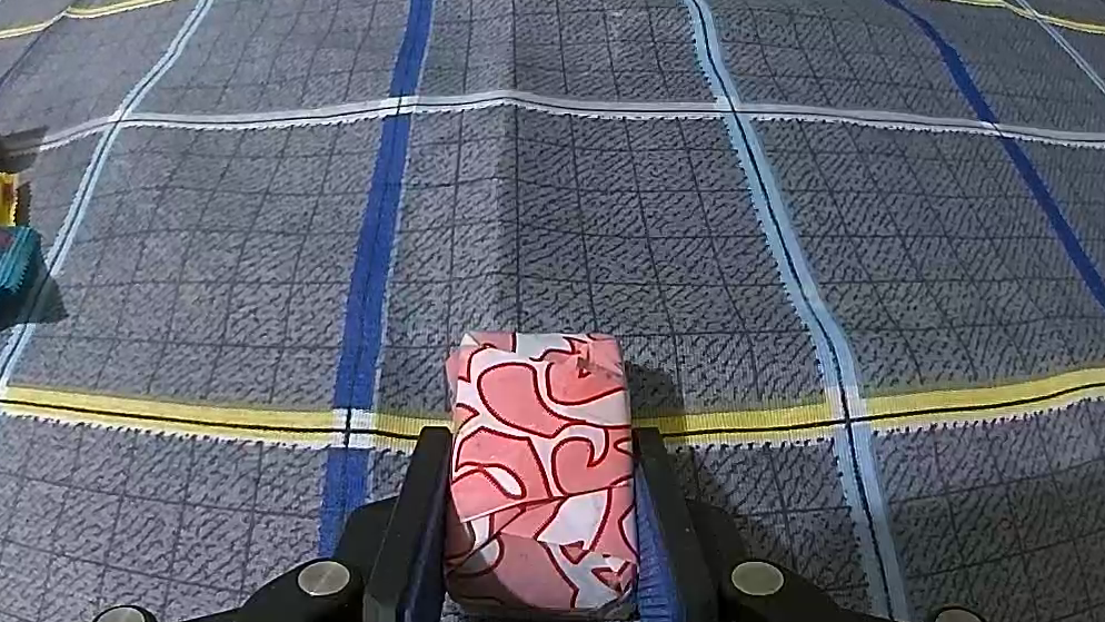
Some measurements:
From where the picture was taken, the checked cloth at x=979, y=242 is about 6.5 in away.
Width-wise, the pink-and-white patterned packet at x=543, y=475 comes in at 1.2 in.
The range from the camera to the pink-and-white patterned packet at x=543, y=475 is 4.1 in.
